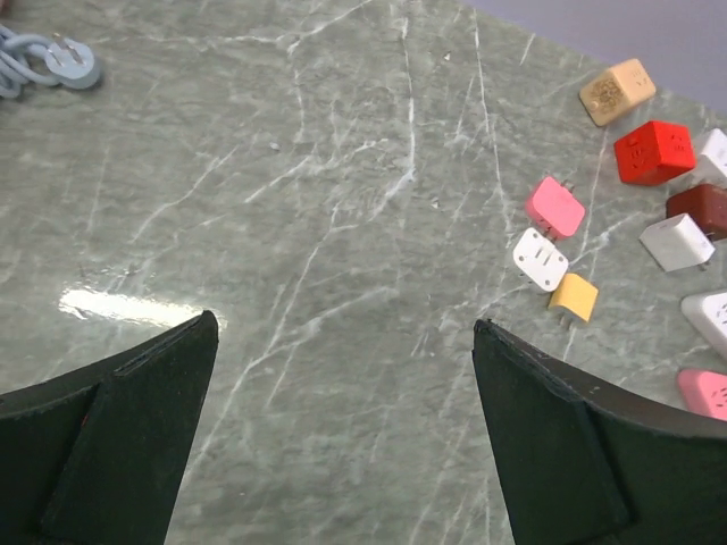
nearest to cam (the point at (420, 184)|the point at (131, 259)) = point at (131, 259)
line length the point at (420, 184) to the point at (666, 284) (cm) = 35.3
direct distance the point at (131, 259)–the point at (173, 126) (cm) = 13.1
